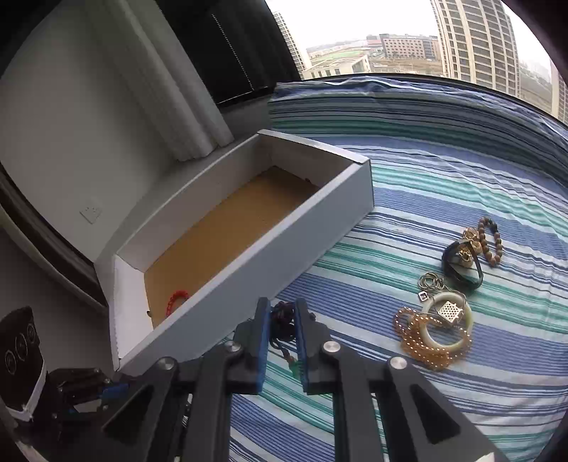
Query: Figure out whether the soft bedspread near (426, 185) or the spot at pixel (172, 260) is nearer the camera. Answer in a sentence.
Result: Of the spot at pixel (172, 260) and the soft bedspread near (426, 185), the lower depth value goes to the soft bedspread near (426, 185).
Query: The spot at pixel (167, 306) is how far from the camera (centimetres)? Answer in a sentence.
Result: The spot at pixel (167, 306) is at a depth of 37.8 centimetres.
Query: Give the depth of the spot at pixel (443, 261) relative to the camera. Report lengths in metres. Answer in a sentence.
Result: From the lens, the spot at pixel (443, 261) is about 0.240 metres away.
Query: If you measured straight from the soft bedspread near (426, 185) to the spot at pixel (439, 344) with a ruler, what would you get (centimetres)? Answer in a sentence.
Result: Between the soft bedspread near (426, 185) and the spot at pixel (439, 344), the distance is 28.8 centimetres.
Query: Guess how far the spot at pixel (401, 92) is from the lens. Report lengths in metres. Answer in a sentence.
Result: The spot at pixel (401, 92) has a depth from the camera of 0.371 metres.
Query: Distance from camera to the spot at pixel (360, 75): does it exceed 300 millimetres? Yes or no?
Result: Yes
